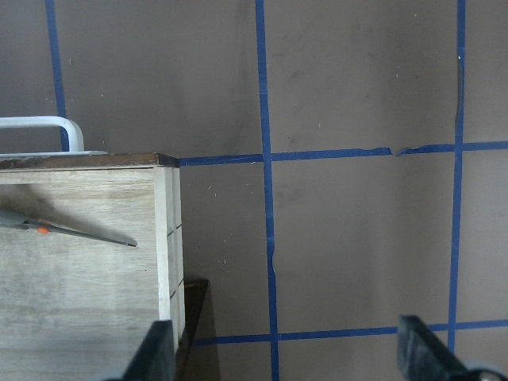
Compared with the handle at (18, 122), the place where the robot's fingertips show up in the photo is lower.
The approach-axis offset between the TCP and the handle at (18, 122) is 15 cm.
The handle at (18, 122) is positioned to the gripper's left.
